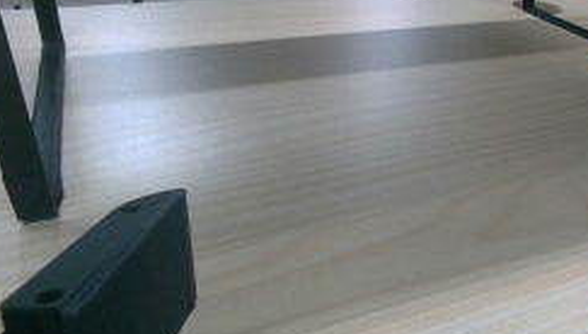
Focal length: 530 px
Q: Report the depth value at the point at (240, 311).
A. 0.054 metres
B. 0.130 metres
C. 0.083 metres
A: B
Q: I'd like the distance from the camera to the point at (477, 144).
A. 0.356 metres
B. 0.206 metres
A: B
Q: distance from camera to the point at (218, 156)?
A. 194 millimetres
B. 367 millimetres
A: A
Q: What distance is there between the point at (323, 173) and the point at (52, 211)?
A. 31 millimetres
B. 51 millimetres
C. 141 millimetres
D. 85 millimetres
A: D
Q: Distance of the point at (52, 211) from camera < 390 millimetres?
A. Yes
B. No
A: A
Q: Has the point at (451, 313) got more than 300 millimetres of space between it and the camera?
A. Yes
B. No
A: B
